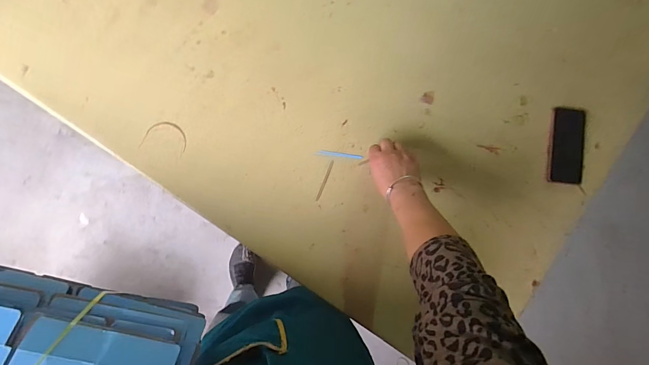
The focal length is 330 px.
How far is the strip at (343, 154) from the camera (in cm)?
67.4
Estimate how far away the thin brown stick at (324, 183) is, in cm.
67.0
